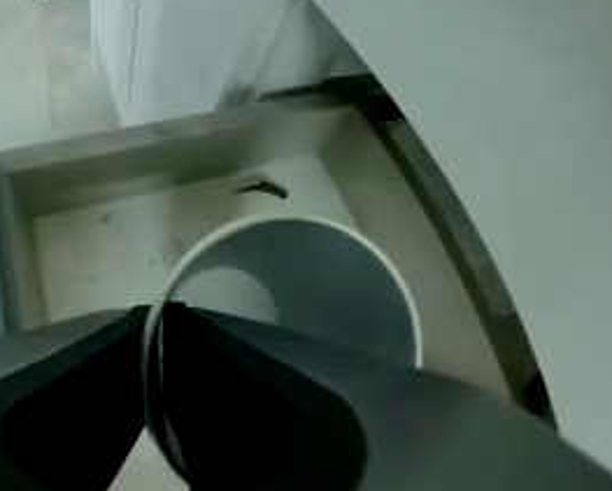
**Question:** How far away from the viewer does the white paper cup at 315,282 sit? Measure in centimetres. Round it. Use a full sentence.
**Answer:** From the viewpoint of this photo, the white paper cup at 315,282 is 15 cm away.

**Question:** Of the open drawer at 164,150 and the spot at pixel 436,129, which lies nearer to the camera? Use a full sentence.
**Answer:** In the comparison between the open drawer at 164,150 and the spot at pixel 436,129, the closer to the camera is the spot at pixel 436,129.

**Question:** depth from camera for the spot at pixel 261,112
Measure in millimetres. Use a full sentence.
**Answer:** In this image, the depth of the spot at pixel 261,112 is roughly 195 mm.

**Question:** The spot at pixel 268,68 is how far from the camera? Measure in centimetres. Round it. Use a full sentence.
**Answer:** The distance between the lens and the spot at pixel 268,68 is 20 cm.

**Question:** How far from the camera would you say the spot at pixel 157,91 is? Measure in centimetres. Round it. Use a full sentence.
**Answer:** The range from the camera to the spot at pixel 157,91 is 34 cm.

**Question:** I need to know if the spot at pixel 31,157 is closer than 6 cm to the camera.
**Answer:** nope

